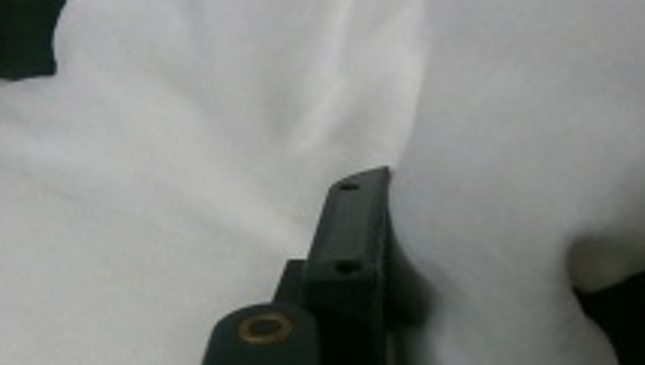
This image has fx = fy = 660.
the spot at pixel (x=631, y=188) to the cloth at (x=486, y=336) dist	2.4 centimetres
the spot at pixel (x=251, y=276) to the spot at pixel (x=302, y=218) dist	1.3 centimetres
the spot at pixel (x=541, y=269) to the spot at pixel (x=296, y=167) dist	5.8 centimetres
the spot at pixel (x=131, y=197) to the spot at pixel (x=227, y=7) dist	4.1 centimetres
